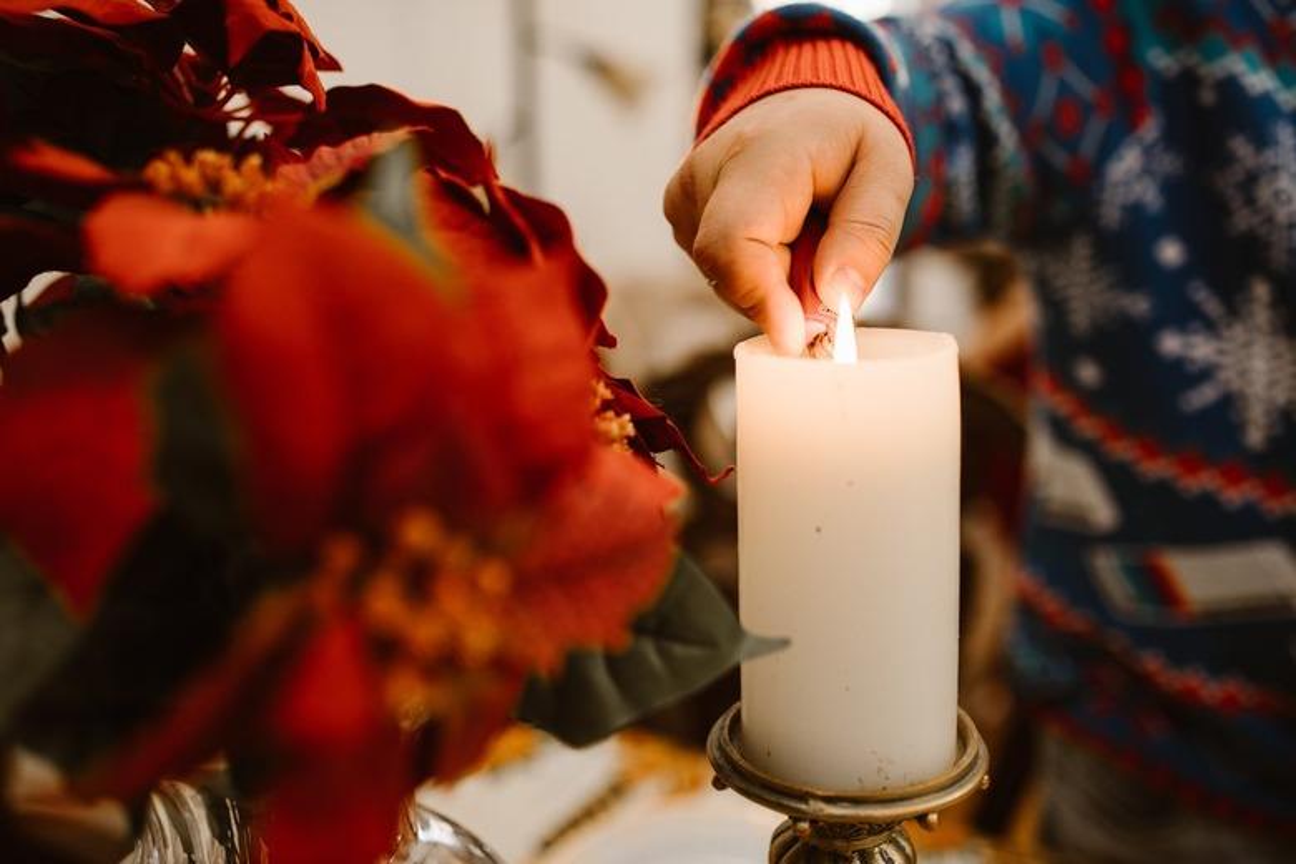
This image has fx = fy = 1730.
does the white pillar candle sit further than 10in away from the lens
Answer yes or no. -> Yes.
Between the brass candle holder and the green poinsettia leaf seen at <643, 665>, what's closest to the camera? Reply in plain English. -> The nearer one is the green poinsettia leaf.
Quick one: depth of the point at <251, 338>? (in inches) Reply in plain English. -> About 15.1in from the camera.
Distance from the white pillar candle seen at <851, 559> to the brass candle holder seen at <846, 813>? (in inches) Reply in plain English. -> Around 3.2in, point to point.
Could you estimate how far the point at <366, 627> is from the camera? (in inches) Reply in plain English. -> It's about 15.6in away.
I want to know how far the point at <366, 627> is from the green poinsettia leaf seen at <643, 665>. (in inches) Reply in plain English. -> My estimate is 3.7in.
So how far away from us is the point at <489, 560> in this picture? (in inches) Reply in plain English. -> About 15.9in from the camera.
